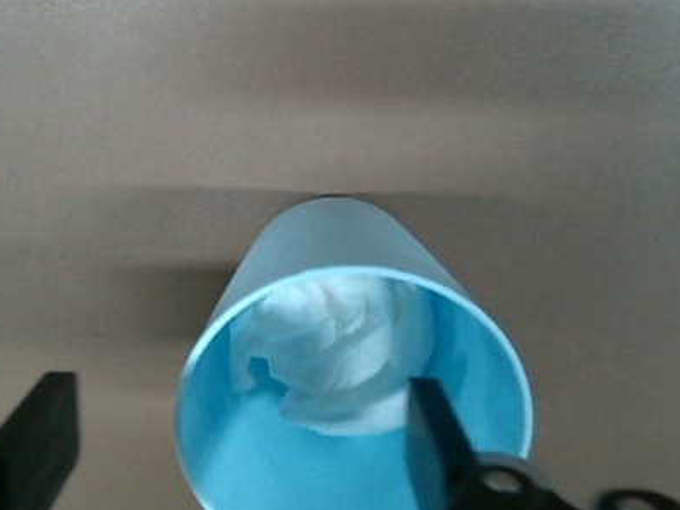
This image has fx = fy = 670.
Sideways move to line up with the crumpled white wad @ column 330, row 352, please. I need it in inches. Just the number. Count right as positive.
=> +1.0
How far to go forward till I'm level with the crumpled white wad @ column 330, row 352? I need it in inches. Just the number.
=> 1.4
